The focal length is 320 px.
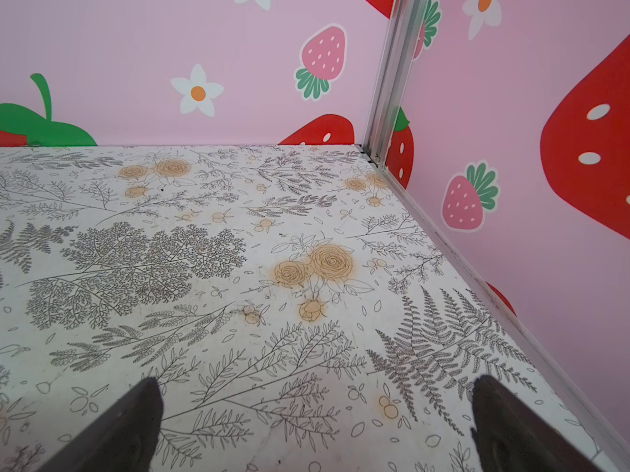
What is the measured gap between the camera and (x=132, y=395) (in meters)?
0.086

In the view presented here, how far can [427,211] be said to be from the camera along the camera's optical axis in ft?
1.479

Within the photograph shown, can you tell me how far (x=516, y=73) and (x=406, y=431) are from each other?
30.7 centimetres

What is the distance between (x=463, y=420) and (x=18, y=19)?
53.4cm

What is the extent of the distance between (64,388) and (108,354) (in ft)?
0.082

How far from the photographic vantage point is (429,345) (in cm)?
24.5

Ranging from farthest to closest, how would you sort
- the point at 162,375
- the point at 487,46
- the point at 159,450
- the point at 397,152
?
the point at 397,152 → the point at 487,46 → the point at 162,375 → the point at 159,450

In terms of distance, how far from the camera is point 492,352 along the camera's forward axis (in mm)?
247

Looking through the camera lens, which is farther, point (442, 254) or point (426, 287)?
point (442, 254)

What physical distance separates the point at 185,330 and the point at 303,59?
0.365 metres

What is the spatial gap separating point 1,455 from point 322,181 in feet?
1.085

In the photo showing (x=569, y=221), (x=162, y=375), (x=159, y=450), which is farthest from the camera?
(x=569, y=221)

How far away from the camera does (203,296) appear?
0.249 metres

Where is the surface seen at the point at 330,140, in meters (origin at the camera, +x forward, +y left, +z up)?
(0.521, -0.026, 0.150)

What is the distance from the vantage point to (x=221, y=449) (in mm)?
180

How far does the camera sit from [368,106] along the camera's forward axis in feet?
1.655

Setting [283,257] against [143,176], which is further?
[143,176]

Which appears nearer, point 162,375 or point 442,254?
point 162,375

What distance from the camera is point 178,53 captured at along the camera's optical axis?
0.385 meters

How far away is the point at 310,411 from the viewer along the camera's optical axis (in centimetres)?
20.0

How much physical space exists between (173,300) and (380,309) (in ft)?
0.527

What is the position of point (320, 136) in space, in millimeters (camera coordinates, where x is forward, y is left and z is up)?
(511, -10, 153)

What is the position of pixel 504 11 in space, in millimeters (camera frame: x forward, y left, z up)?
(299, -187, 208)
